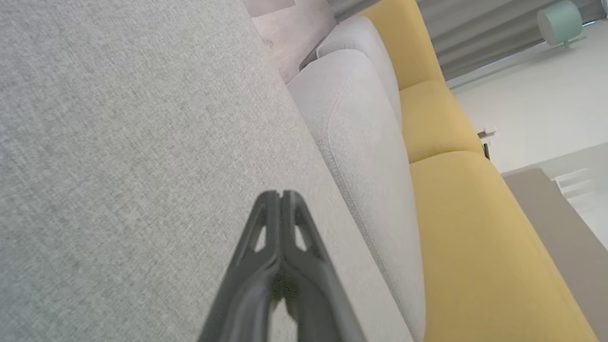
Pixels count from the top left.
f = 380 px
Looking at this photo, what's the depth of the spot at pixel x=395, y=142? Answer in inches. 47.8 inches
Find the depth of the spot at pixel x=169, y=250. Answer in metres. 0.173 metres
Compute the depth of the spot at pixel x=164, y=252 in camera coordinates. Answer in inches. 6.7 inches
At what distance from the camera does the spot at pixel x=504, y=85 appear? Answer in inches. 113.9 inches
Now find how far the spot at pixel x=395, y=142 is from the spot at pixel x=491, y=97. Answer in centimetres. 196.0 centimetres
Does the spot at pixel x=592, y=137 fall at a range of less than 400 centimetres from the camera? Yes
